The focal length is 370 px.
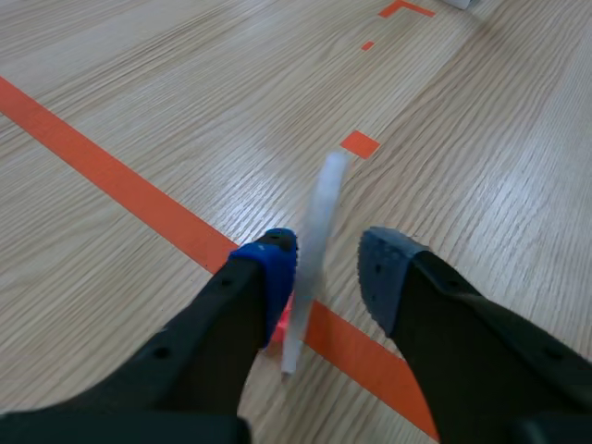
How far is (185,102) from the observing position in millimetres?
243

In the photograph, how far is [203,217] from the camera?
0.627 feet

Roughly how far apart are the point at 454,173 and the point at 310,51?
0.500 ft

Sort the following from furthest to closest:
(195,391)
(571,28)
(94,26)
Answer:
(571,28)
(94,26)
(195,391)

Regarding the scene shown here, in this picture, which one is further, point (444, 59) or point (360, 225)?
point (444, 59)

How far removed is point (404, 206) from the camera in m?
0.204

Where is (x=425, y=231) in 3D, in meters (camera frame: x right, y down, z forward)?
(0.068, 0.001, 0.195)

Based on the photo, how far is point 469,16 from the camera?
1.110 ft

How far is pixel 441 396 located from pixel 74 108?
25.9cm

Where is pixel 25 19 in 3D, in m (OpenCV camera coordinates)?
(-0.218, -0.167, 0.287)

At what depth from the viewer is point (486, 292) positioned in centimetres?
17.7

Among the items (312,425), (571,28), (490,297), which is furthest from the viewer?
(571,28)

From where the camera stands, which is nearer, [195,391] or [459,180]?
[195,391]

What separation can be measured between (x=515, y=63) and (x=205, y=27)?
25.7 centimetres

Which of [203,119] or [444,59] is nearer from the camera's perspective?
[203,119]

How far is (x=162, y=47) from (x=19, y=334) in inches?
8.80

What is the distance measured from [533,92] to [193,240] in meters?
0.273

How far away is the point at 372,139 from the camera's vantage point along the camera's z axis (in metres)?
0.233

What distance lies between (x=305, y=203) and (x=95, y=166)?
12.2 centimetres

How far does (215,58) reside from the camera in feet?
0.896

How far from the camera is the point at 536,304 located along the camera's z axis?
0.574 feet

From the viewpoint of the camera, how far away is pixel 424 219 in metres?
0.199

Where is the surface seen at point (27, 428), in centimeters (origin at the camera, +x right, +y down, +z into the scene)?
(-4.1, 3.0, 5.5)
